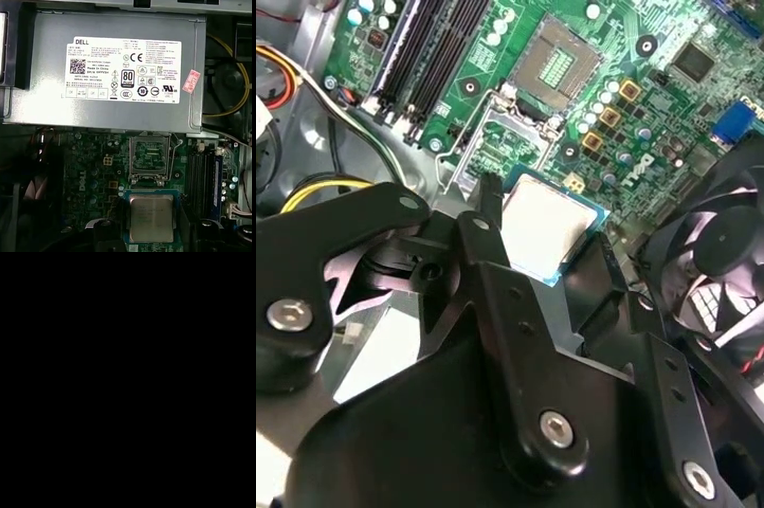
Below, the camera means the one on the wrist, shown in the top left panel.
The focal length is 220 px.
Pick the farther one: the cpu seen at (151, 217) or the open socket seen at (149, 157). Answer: The open socket
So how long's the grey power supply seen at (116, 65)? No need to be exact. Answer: 12 centimeters
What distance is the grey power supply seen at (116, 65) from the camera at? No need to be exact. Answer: 15 centimeters
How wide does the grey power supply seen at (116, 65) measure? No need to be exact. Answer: 8 centimeters
